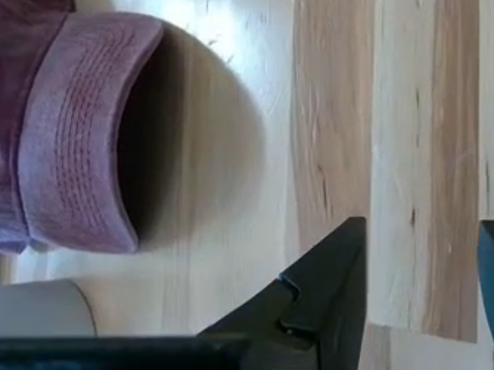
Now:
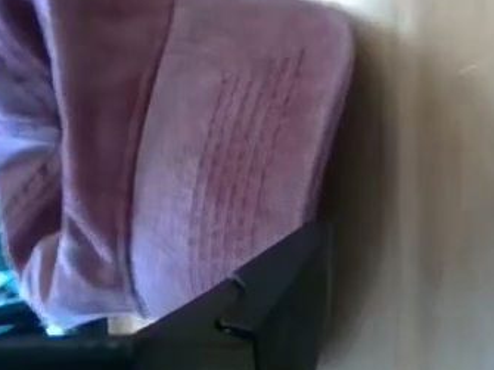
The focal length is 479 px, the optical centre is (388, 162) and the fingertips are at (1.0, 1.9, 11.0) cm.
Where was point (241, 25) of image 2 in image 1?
[103, 26]
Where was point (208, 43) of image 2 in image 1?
[82, 35]
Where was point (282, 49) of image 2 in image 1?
[122, 35]
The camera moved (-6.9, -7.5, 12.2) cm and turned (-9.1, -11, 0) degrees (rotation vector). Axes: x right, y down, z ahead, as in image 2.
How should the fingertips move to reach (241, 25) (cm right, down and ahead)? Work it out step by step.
Same point in image 1: (103, 26)
Lens distortion: small
Corrected for the turn = (103, 26) rotated by (9.1, 11, 0) degrees = (204, -44)
Parallax in y = -44 − 25 = -69 px
Pixels from centre = -44 − 162 = -206 px
Depth = (focal length × move down − pixels from centre × move ahead) ÷ parallax = (479 × (-7.5) − (-206) × 12.2) ÷ (-69) = (-3592.5 − (-2513.2)) ÷ (-69) = -1079.3 ÷ (-69) = 15.6 cm
Right of the camera = (x − centre x) × depth ÷ focal length = (241 − 388) × 15.6 ÷ 479 = -4.8 cm
Down from the camera = (y − centre y) × depth ÷ focal length = (25 − 162) × 15.6 ÷ 479 = -4.5 cm
Offset = (right, down, depth) − fingertips = (-4.8, -4.5, 15.6) − (1.0, 1.9, 11.0) = (-5.8, -6.4, 4.6) cm
Would the fingertips close on that exact spot? no
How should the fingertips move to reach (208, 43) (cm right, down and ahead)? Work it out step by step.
Same point in image 1: (82, 35)
Lens distortion: small
Corrected for the turn = (82, 35) rotated by (9.1, 11, 0) degrees = (187, -34)
Parallax in y = -34 − 43 = -77 px
Pixels from centre = -34 − 162 = -196 px
Depth = (focal length × move down − pixels from centre × move ahead) ÷ parallax = (479 × (-7.5) − (-196) × 12.2) ÷ (-77) = (-3592.5 − (-2391.2)) ÷ (-77) = -1201.3 ÷ (-77) = 15.6 cm
Right of the camera = (x − centre x) × depth ÷ focal length = (208 − 388) × 15.6 ÷ 479 = -5.9 cm
Down from the camera = (y − centre y) × depth ÷ focal length = (43 − 162) × 15.6 ÷ 479 = -3.9 cm
Offset = (right, down, depth) − fingertips = (-5.9, -3.9, 15.6) − (1.0, 1.9, 11.0) = (-6.9, -5.8, 4.6) cm
Would the fingertips close on that exact spot? no
